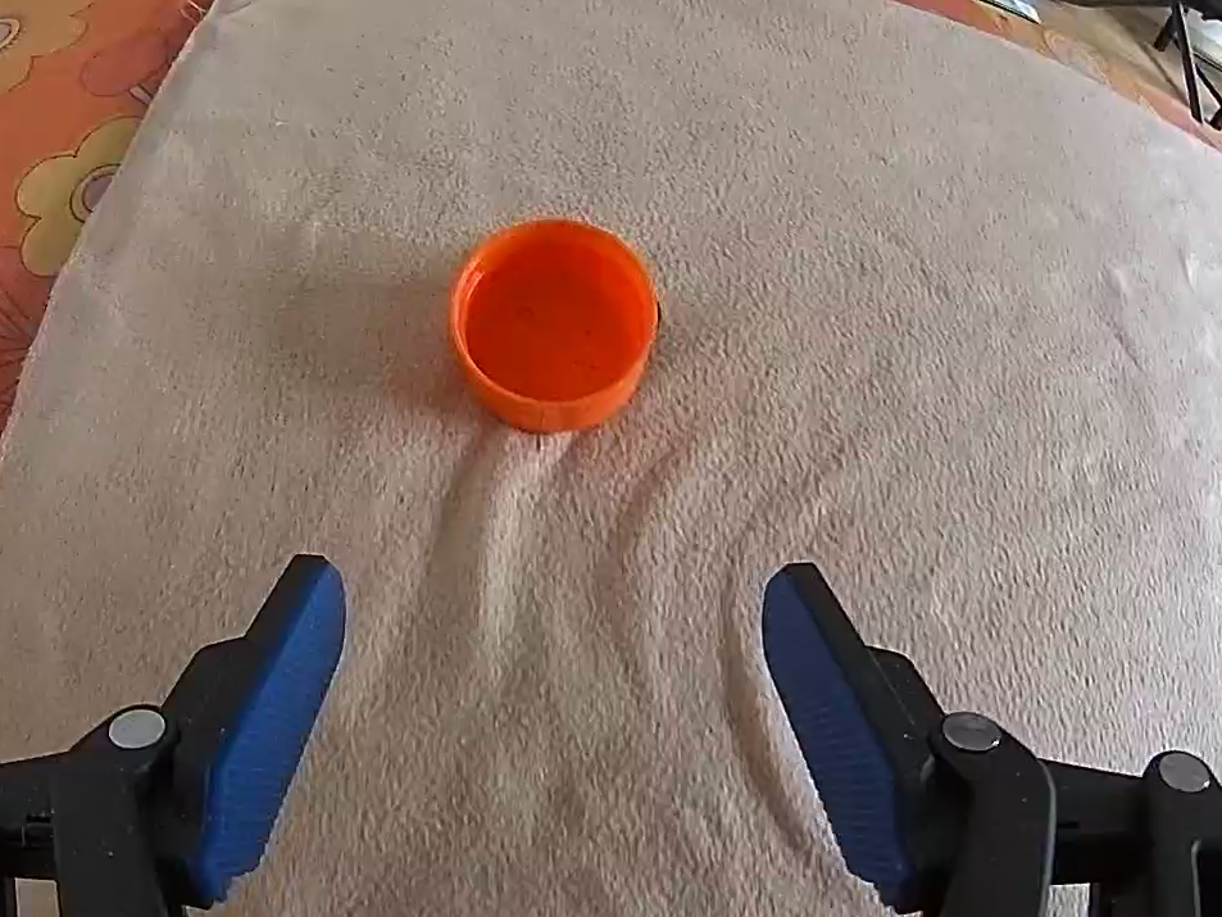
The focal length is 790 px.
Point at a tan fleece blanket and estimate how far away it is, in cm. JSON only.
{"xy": [1004, 352], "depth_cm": 22.7}
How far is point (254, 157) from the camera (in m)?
0.22
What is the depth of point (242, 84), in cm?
23.7
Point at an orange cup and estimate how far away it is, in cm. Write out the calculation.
Location: (555, 311)
Endpoints: (553, 219), (553, 431)
Size in pixels = 431 − 219 = 212 px
Real size ≈ 4.9 cm
Distance from the camera = focal length × real size ÷ size in pixels = 790 × 4.9 ÷ 212 = 18.3 cm
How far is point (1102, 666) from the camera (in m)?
0.17
